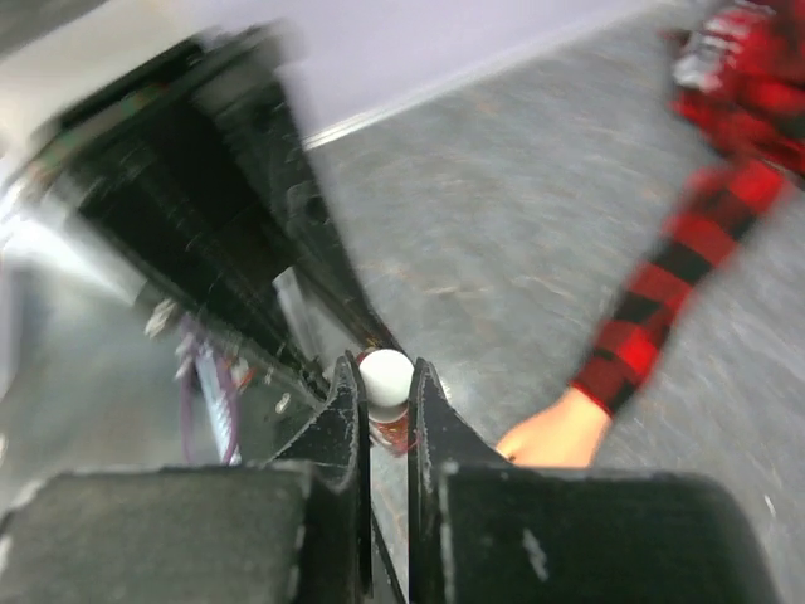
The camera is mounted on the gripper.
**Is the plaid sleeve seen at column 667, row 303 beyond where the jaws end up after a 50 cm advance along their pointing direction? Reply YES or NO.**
NO

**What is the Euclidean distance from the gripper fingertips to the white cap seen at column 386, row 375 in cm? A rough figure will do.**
2 cm

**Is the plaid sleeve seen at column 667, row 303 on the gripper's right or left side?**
Right

